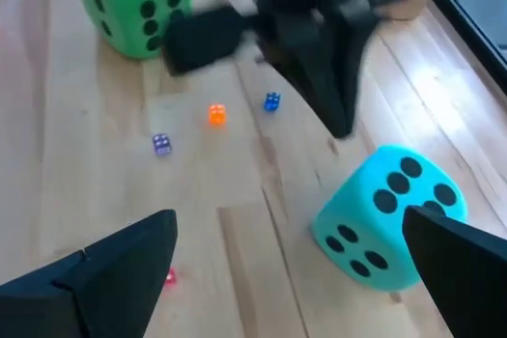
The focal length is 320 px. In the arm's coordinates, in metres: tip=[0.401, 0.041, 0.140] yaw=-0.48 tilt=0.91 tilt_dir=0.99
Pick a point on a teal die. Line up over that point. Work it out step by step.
Teal die: pixel (399, 180)
Spot straight below the gripper: (257, 298)
Offset right in the picture ≈ 0.088 m
Offset up in the picture ≈ 0.065 m
Picture right, in the arm's axes = (cos(yaw), sin(yaw)) = (cos(-0.48), sin(-0.48)) = (0.887, -0.462)
Picture up, in the arm's axes = (-sin(yaw), cos(yaw)) = (0.462, 0.887)
Move = offset right * picture right + offset up * picture up = 0.088 * (0.887, -0.462) + 0.065 * (0.462, 0.887) = (0.108, 0.017) m
Goal = tip + move = (0.401, 0.041) + (0.108, 0.017) = (0.509, 0.058) m
Distance to move = sqrt(0.108^2 + 0.017^2) = 0.109 m
Lined up before the move (within 0.02 m)? 0.109 >= 0.02, so no
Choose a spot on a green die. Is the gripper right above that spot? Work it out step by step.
Green die: pixel (130, 20)
Spot straight below the gripper: (257, 298)
Offset right in the picture ≈ -0.125 m
Offset up in the picture ≈ 0.223 m
Picture right, in the arm's axes = (cos(yaw), sin(yaw)) = (cos(-0.48), sin(-0.48)) = (0.887, -0.462)
Picture up, in the arm's axes = (-sin(yaw), cos(yaw)) = (0.462, 0.887)
Move = offset right * picture right + offset up * picture up = -0.125 * (0.887, -0.462) + 0.223 * (0.462, 0.887) = (-0.008, 0.256) m
Goal = tip + move = (0.401, 0.041) + (-0.008, 0.256) = (0.393, 0.297) m
Distance to move = sqrt((-0.008)^2 + 0.256^2) = 0.256 m
Lined up (within 0.02 m)? 0.256 >= 0.02, so no
